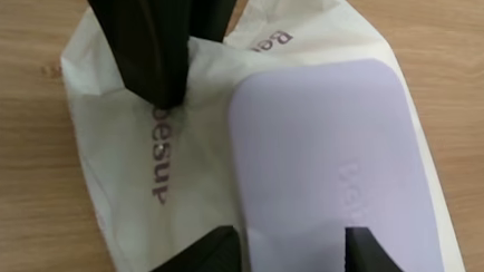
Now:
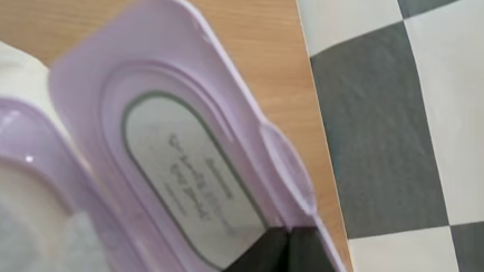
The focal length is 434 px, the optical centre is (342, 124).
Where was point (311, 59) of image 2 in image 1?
out of view
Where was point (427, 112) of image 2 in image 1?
out of view
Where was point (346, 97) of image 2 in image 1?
out of view
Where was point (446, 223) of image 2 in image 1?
out of view
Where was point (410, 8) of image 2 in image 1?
out of view
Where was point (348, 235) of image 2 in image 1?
out of view
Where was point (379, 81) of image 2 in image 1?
out of view
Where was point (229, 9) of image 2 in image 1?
out of view
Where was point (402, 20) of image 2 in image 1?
out of view
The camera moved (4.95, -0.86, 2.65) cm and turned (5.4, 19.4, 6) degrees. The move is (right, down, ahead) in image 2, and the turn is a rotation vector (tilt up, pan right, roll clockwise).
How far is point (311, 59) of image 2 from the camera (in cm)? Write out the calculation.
Match in image 1: out of view, so can't triangulate
Depth ≈ 36.3 cm
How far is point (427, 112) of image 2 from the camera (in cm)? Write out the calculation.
Match in image 1: out of view, so can't triangulate
Depth ≈ 31.4 cm
